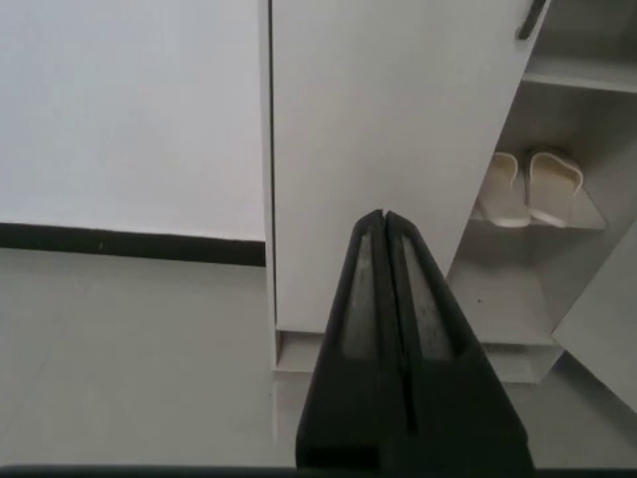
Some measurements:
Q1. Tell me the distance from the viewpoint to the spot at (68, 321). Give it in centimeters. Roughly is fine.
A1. 88 centimeters

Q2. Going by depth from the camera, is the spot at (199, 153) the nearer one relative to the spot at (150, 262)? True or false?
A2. true

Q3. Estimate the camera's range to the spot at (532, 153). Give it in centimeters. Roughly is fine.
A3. 74 centimeters

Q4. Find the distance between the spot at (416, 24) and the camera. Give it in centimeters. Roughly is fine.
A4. 39 centimeters

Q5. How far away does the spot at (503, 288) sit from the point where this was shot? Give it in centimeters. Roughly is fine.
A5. 82 centimeters

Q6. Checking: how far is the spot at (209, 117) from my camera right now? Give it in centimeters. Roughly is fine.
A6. 77 centimeters

